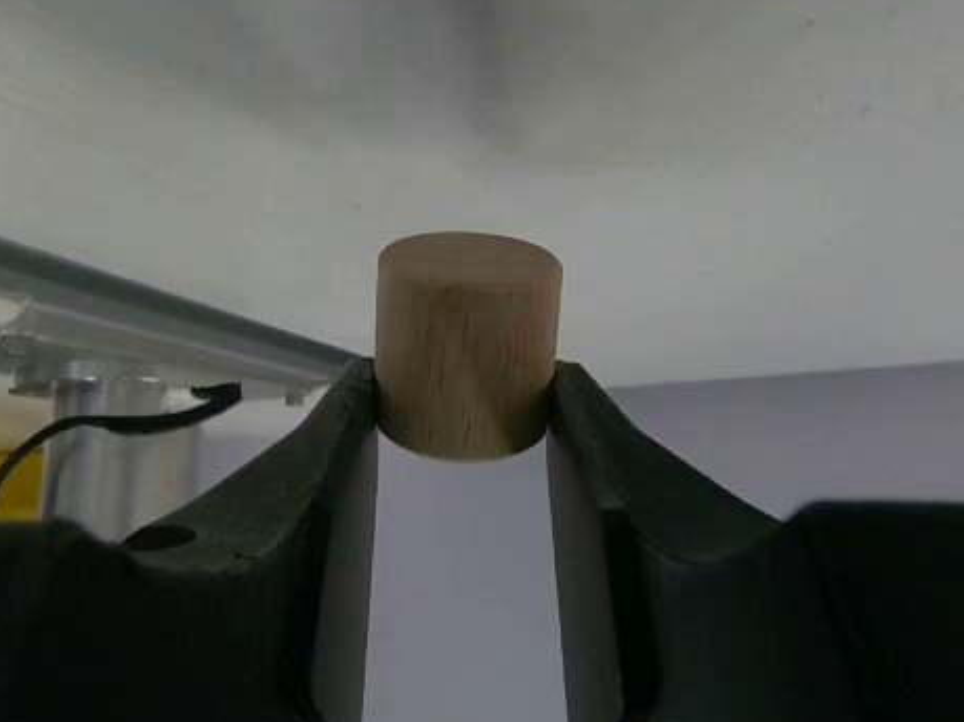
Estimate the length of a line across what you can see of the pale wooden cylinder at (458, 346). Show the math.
Physical span ≈ 2.9 cm
Edge pixels: (374, 344), (555, 349)
Span in pixels = sqrt((555 - 374)^2 + (349 - 344)^2) = 181 px
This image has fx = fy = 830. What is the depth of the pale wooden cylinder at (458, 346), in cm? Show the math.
Distance = focal length * physical span / span in pixels = 830 * 2.9 / 181 = 13.3 cm
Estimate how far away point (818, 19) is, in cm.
12.3
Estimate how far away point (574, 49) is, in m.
0.13
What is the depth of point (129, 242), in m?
0.22
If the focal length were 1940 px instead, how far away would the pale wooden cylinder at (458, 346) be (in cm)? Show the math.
Distance = focal length * physical span / span in pixels = 1940 * 2.9 / 181 = 31.1 cm
